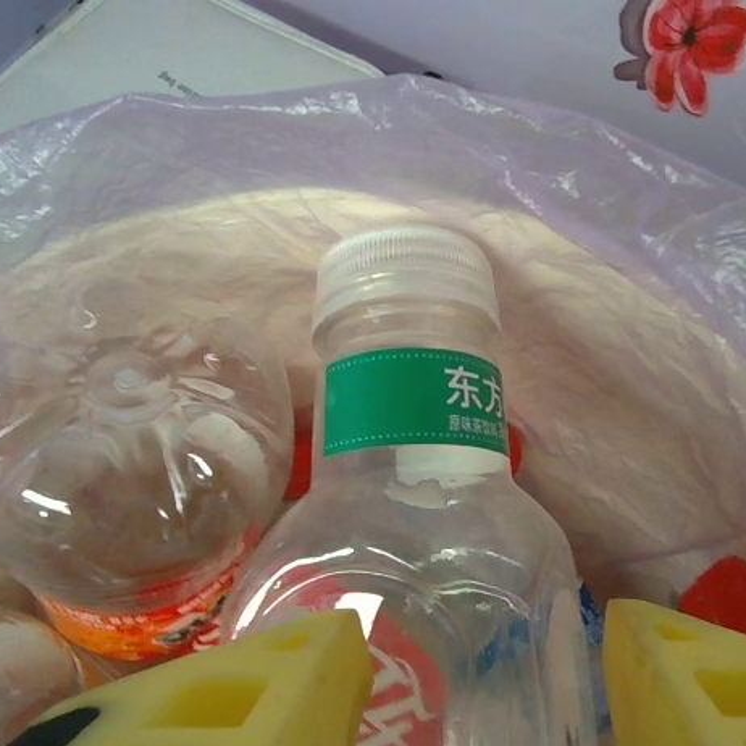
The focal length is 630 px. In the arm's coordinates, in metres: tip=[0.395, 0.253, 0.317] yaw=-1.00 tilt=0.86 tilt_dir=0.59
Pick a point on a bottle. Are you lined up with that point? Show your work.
Bottle: at (417, 533)
Spot straight below the gripper: (482, 636)
Gap right in the picture ≈ -0.010 m
Gap up in the picture ≈ 0.016 m
Picture right, in the arm's axes = (cos(yaw), sin(yaw)) = (cos(-1.00), sin(-1.00)) = (0.540, -0.841)
Picture up, in the arm's axes = (-sin(yaw), cos(yaw)) = (0.841, 0.540)
Move = gap right · picture right + gap up · picture up = -0.010 · (0.540, -0.841) + 0.016 · (0.841, 0.540) = (0.008, 0.017) m
New position = tip + move = (0.395, 0.253) + (0.008, 0.017) = (0.403, 0.270) m
Length of the move = √(0.008² + 0.017²) = 0.019 m
Lined up (within 0.02 m)? 0.019 < 0.02, so yes
